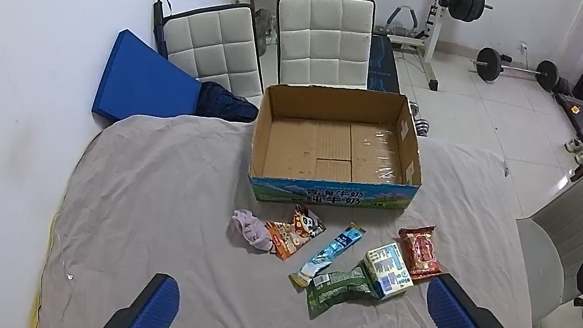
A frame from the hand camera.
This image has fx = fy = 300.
Input: Along the viewing direction, how far away is the empty open cardboard box? Report lengths in inches. No need to be exact.
Output: 29
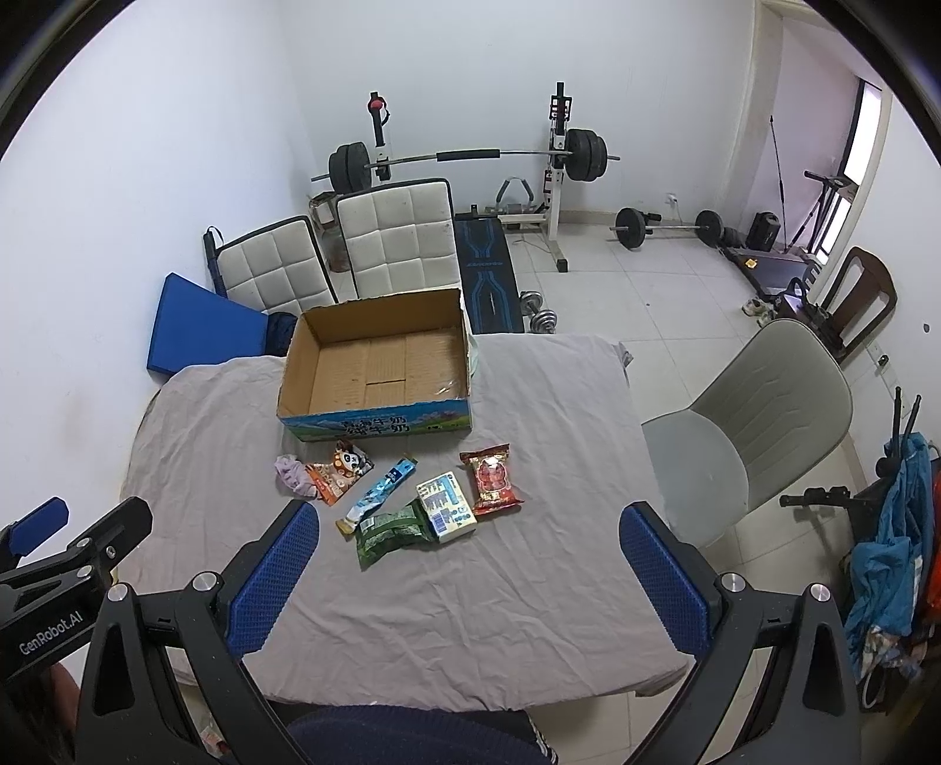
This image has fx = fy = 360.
Input: Along the viewing direction, how far away is the red packet at pixel [491, 480]? Report lengths in inches. No need to be exact.
Output: 22
